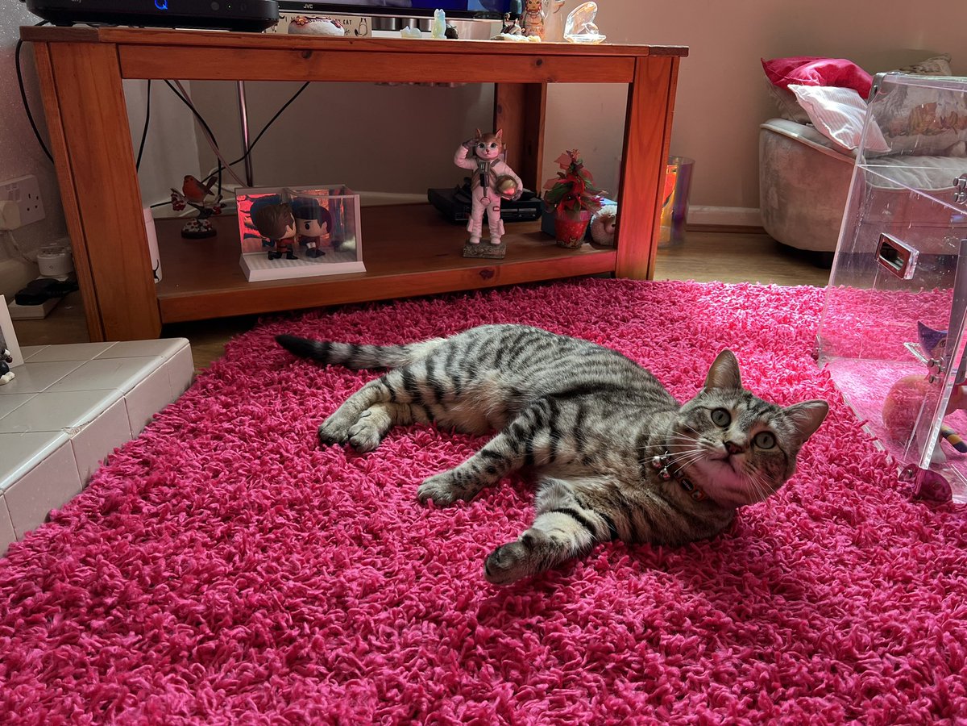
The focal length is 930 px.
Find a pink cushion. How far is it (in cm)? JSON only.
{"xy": [818, 73], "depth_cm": 197.8}
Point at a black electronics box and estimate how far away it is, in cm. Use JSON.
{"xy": [462, 202], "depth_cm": 191.7}
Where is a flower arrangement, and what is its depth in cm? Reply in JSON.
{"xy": [572, 187], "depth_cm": 173.6}
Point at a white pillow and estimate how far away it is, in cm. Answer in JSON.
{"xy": [840, 116], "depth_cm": 186.7}
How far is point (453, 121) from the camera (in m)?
2.148
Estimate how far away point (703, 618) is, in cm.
101.2
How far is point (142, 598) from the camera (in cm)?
99.8
